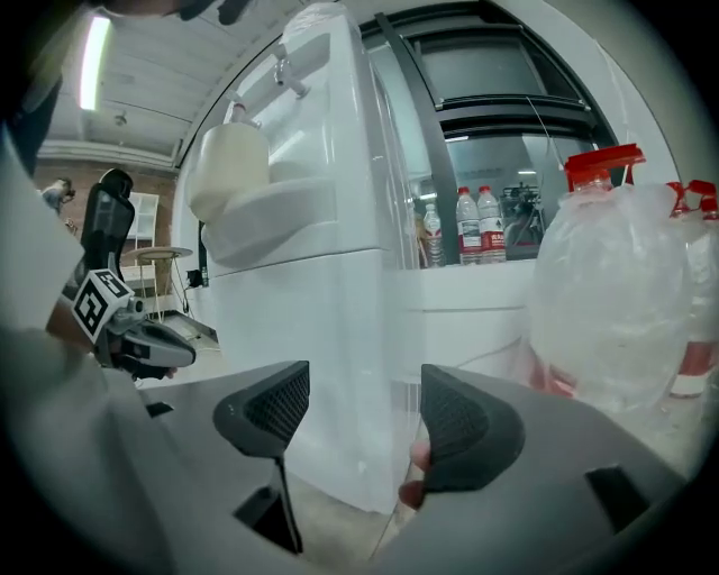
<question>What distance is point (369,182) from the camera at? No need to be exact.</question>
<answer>4 inches</answer>
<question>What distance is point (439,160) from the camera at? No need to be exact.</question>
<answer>22 inches</answer>
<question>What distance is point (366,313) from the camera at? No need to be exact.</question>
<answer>4 inches</answer>
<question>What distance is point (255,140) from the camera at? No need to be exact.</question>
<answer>5 inches</answer>
